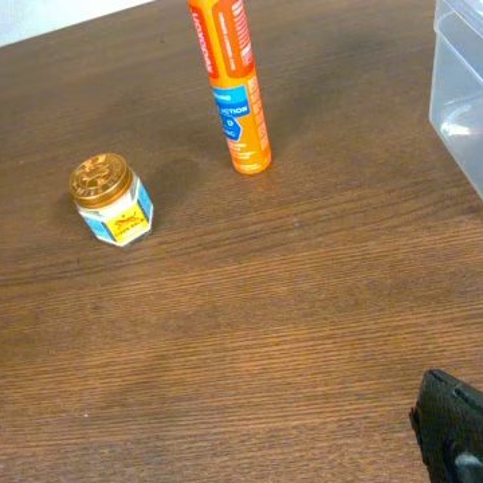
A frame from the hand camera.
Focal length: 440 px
Input: If the camera panned left, would the jar's distance from the centre of the view grow?
[1] no [2] yes
Output: 1
Input: If the camera wanted to lean toward the jar, which way would it lean, left or right?
[1] left [2] right
Output: 1
